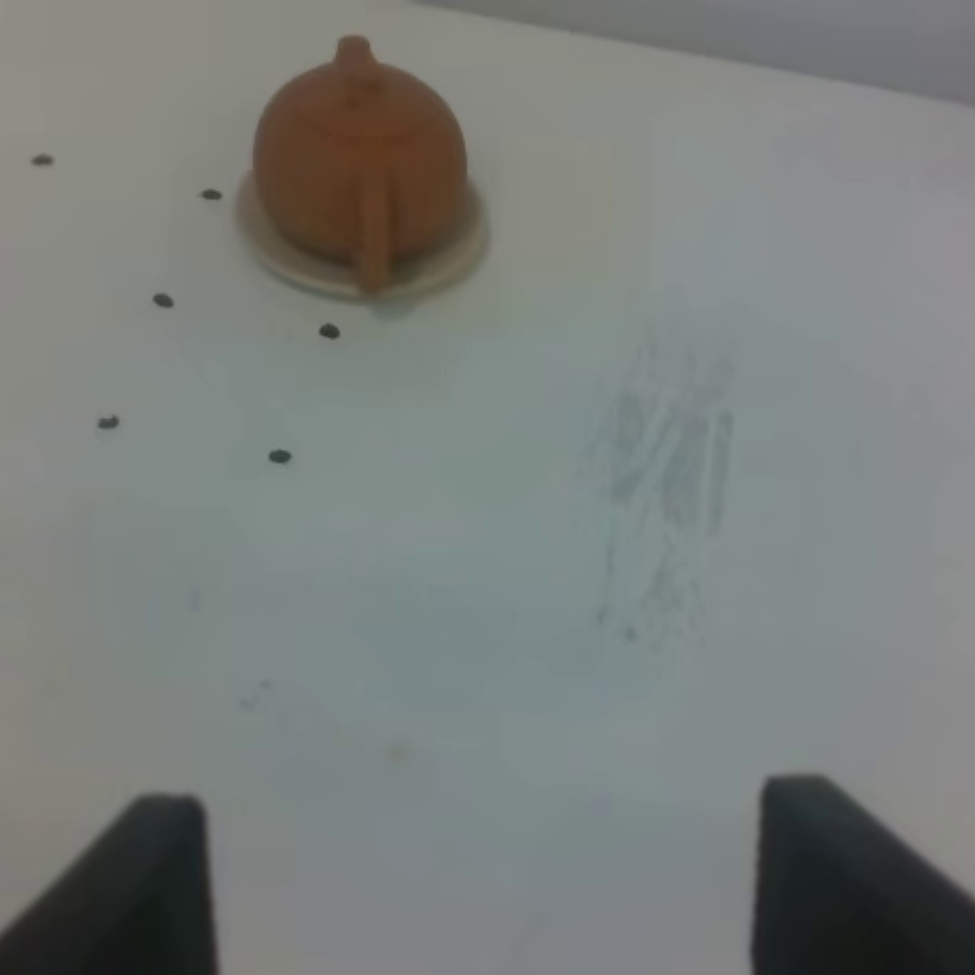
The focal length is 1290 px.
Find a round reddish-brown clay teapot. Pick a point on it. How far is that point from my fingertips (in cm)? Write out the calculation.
Where the fingertips would meet: pixel (463, 835), depth ≈ 12.0 cm
Round reddish-brown clay teapot: pixel (360, 149), depth ≈ 50.3 cm
Forward = object depth - fingertip depth = 50.3 - 12.0 = 38.3 cm
Right of the fingertips ≈ -3.2 cm
Down from the fingertips ≈ -17.1 cm
Straight-line distance = sqrt(forward^2 + right^2 + down^2) = sqrt(38.3^2 + (-3.2)^2 + (-17.1)^2) = 42.1 cm
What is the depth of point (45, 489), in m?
0.45
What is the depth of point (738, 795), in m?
0.40
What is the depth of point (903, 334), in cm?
54.3
